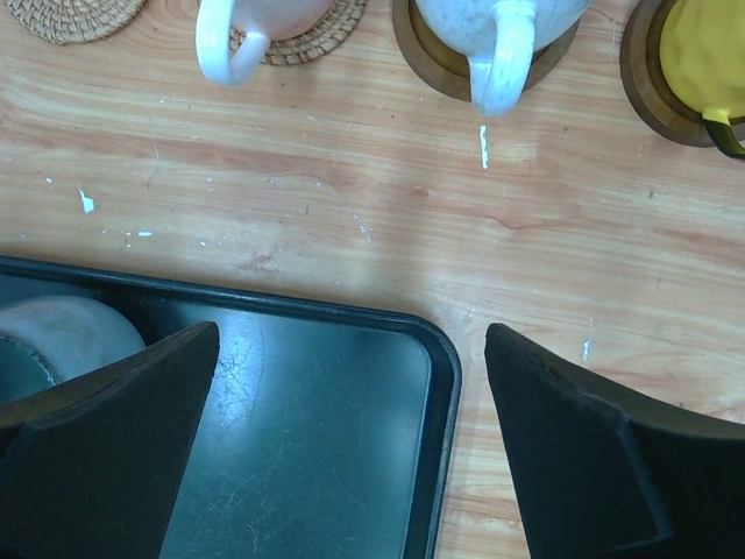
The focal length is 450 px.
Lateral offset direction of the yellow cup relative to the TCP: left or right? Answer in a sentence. The side of the gripper that the yellow cup is on is the right.
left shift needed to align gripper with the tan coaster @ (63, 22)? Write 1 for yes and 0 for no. 1
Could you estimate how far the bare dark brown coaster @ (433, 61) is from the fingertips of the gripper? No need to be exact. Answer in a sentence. The bare dark brown coaster @ (433, 61) is located 0.19 metres from the end effector's fingertips.
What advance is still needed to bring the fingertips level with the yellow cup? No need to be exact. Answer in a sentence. The along-axis distance from the fingertips to the yellow cup works out to 0.15 metres.
